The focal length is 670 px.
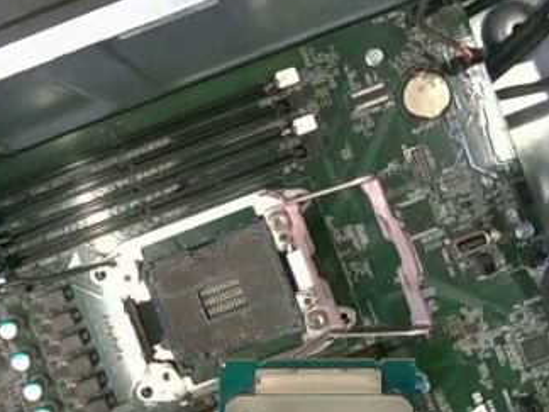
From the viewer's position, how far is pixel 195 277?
297 mm

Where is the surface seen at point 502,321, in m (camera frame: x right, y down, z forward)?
(0.102, 0.052, 0.300)

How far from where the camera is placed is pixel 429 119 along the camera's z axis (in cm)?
29.4

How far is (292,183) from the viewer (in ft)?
0.975

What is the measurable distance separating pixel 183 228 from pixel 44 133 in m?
0.073

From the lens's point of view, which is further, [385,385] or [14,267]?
[14,267]

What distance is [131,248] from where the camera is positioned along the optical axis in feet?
0.976

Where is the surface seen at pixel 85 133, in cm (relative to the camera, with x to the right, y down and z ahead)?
(-8.3, -3.2, 29.6)

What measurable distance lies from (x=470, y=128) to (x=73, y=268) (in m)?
0.186

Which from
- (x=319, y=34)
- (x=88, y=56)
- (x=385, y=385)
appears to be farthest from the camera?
(x=319, y=34)

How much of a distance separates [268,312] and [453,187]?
0.099 metres

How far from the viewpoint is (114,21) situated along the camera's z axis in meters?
0.145

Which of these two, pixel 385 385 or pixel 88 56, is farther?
pixel 88 56

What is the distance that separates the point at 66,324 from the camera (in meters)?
0.294

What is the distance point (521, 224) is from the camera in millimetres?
297

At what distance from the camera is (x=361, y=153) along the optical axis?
11.68 inches

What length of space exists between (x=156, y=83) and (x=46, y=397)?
5.90 inches

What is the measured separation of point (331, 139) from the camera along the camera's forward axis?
0.973 feet

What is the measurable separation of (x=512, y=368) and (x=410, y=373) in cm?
16.6

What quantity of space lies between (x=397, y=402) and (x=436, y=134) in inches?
6.75

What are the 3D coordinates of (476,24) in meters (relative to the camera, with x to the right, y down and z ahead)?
(0.095, -0.085, 0.310)

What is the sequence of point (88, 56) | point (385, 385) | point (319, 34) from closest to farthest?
point (385, 385)
point (88, 56)
point (319, 34)

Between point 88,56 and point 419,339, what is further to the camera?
point 419,339
